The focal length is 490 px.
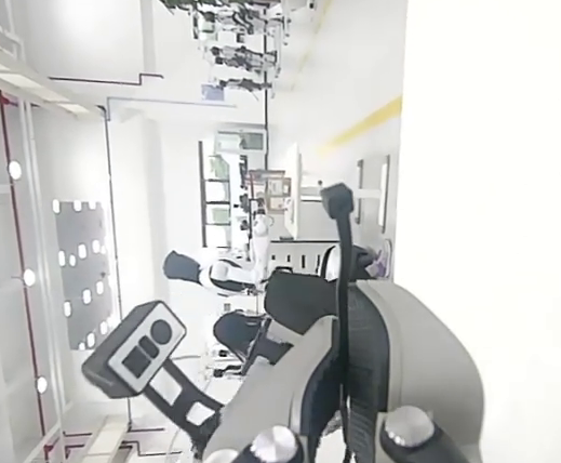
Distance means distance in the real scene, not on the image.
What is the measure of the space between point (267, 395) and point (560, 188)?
36.0 cm

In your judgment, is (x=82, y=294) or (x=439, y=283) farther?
(x=82, y=294)

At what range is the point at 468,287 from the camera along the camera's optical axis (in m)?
0.520

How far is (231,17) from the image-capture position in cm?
623.7

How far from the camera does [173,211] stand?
7.401 m

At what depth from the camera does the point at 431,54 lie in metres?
0.654

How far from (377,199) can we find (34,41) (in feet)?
19.951

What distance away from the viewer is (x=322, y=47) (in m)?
5.051

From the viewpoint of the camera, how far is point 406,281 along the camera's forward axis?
727 millimetres

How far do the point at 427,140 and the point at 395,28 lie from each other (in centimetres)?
259.2

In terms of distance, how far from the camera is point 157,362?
0.344 metres

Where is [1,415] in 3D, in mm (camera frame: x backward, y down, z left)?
(-6332, 2406, 3499)

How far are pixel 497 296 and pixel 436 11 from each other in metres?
0.392

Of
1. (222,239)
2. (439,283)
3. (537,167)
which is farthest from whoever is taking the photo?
(222,239)

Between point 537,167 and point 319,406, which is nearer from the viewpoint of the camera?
point 319,406

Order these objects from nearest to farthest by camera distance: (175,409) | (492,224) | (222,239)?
1. (175,409)
2. (492,224)
3. (222,239)

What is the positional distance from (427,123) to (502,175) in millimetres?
218

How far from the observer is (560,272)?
359mm

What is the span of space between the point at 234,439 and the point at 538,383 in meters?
0.380

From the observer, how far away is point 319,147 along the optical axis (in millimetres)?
5069

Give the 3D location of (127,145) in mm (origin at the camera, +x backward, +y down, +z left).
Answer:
(-7461, -1120, 2097)

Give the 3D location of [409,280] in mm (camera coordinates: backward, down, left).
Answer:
(-718, 79, -200)
